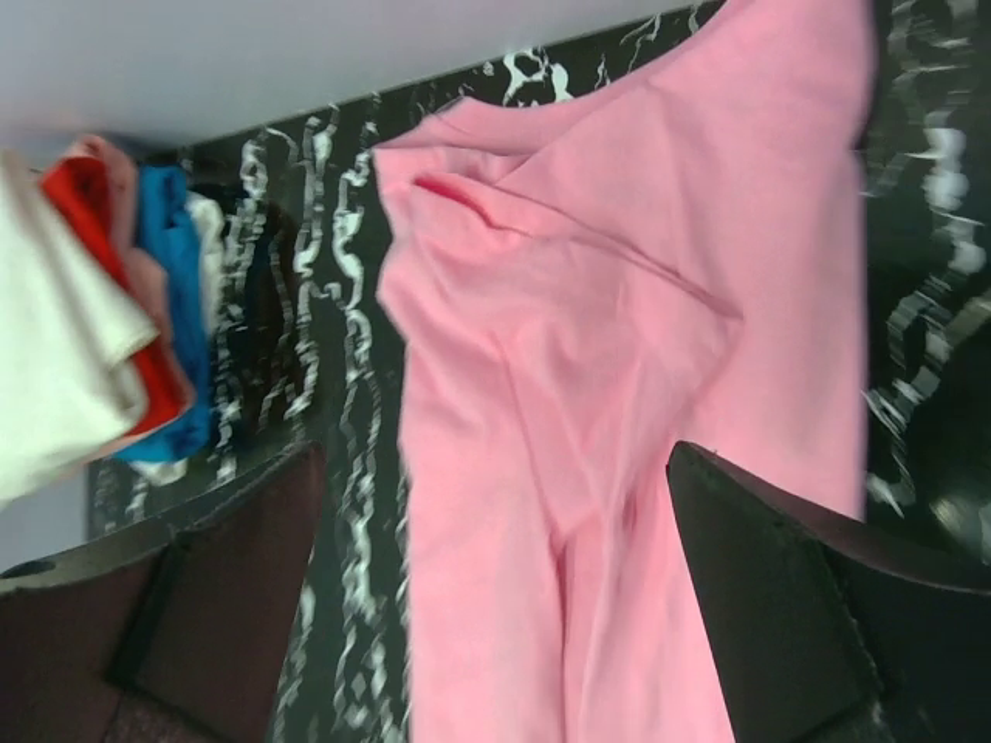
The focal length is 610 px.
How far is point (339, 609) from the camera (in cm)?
38.7
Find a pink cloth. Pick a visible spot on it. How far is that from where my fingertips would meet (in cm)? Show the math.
Where the fingertips would meet: at (494, 457), depth ≈ 14.9 cm
Pink cloth: at (621, 274), depth ≈ 27.4 cm
Ahead = object depth − fingertip depth = 27.4 − 14.9 = 12.5 cm
Right of the fingertips ≈ 5.6 cm
Down from the fingertips ≈ -6.6 cm
Straight-line distance = √(ahead² + right² + down²) = √(12.5² + 5.6² + (-6.6)²) = 15.2 cm
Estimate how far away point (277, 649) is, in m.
0.12
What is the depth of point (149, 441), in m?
0.45
